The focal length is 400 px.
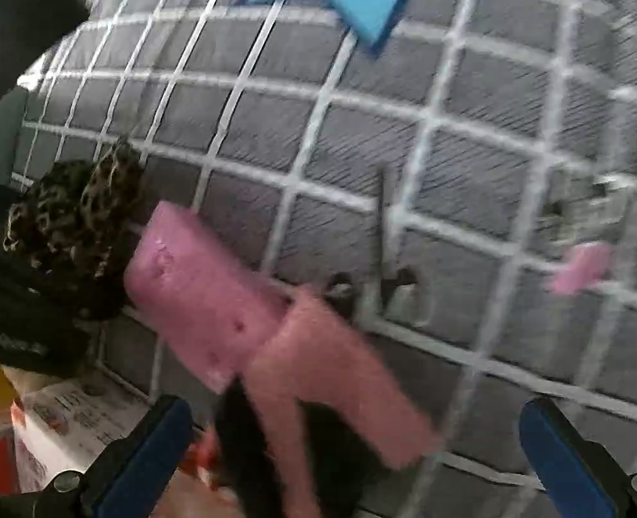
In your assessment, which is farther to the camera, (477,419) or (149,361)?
(149,361)

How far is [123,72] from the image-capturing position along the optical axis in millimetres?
197

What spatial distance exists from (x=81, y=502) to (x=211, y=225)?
0.125 meters

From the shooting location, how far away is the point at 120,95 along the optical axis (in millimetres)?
196

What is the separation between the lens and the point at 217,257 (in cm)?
15.1

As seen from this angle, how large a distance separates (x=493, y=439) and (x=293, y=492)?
0.077 meters

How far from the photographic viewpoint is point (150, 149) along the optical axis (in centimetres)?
18.4

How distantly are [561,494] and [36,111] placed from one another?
0.364 m

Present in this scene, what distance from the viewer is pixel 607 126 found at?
0.373 feet

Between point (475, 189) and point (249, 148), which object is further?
point (249, 148)

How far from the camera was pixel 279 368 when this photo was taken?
5.05 inches

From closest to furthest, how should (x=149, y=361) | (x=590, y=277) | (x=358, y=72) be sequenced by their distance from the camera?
1. (x=590, y=277)
2. (x=358, y=72)
3. (x=149, y=361)

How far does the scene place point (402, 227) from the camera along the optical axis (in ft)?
0.460

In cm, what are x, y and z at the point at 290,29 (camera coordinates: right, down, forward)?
(-1.5, -10.7, 16.1)

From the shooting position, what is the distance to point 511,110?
12.7 centimetres

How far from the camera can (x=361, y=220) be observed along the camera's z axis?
0.477ft

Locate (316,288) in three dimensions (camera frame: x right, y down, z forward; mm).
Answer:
(-1, 11, 150)

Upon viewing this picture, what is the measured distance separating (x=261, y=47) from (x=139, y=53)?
0.286ft

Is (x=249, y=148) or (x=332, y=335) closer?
(x=332, y=335)

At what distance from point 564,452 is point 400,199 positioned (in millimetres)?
100

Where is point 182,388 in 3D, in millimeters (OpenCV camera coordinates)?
(-65, 60, 172)

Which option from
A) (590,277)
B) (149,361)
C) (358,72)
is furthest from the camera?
(149,361)
